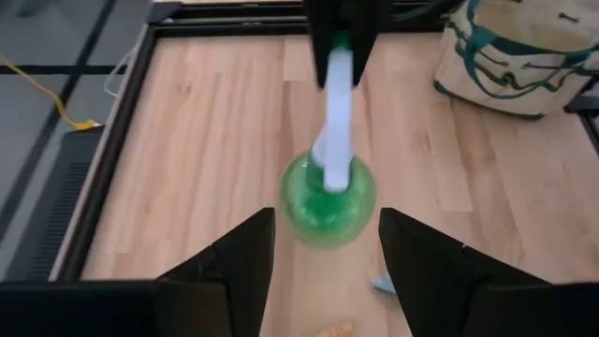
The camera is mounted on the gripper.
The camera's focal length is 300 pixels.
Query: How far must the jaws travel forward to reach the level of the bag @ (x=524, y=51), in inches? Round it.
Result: 12 inches from the fingertips.
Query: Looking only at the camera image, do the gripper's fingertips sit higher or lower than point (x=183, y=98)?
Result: In the camera image, the gripper's fingertips appear lower than point (x=183, y=98).
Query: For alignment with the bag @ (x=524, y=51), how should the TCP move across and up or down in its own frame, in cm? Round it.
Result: It's 26 centimetres right and 7 centimetres up.
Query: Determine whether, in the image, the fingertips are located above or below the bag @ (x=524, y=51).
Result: The fingertips appear below the bag @ (x=524, y=51) in the image.
